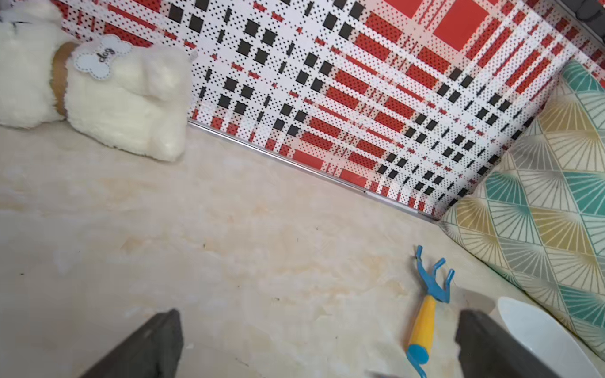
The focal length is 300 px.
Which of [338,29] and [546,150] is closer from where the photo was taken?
[338,29]

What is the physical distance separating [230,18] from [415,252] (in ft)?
1.629

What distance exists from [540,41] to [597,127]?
0.174 meters

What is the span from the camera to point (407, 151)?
64.7 centimetres

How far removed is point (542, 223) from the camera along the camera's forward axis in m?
0.543

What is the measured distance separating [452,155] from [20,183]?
0.714m

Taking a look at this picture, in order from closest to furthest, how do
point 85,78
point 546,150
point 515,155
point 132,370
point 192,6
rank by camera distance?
point 132,370 < point 85,78 < point 192,6 < point 546,150 < point 515,155

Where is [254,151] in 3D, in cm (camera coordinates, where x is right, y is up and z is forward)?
(-8.5, 6.6, 54.3)

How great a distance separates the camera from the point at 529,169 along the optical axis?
56.5cm

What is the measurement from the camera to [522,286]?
2.024 ft

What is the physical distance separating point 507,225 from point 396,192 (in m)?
0.229

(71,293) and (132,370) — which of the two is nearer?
(132,370)

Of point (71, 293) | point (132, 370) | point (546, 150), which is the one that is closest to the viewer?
point (132, 370)

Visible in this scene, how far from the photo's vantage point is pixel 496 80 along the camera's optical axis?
55.0cm

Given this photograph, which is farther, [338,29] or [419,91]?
[419,91]

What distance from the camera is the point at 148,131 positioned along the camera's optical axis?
37.1 cm

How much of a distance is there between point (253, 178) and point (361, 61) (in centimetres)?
27.5

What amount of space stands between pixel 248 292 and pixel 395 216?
38.0 cm

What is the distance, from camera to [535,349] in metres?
0.492

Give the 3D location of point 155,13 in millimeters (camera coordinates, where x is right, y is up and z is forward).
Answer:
(-227, 254, 449)

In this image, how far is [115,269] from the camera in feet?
0.951

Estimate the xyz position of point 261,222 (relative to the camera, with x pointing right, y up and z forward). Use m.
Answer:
(-0.055, -0.042, 0.420)

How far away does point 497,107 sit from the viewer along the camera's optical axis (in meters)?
0.586
